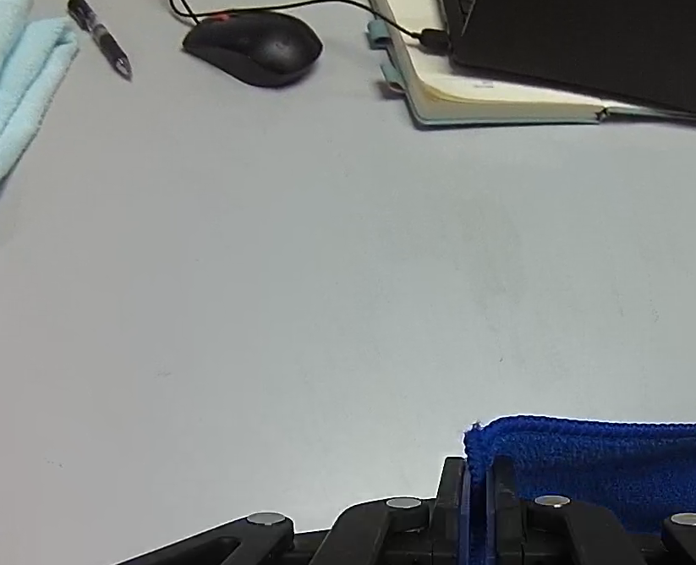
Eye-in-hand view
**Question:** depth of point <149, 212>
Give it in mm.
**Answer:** 381 millimeters

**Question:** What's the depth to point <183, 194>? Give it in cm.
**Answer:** 39.0 centimeters

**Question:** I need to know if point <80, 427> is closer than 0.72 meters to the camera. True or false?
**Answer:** True

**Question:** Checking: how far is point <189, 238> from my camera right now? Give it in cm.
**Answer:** 37.3 centimeters

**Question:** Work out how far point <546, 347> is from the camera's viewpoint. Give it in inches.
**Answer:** 13.7 inches

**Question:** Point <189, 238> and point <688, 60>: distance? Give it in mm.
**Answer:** 375 millimeters

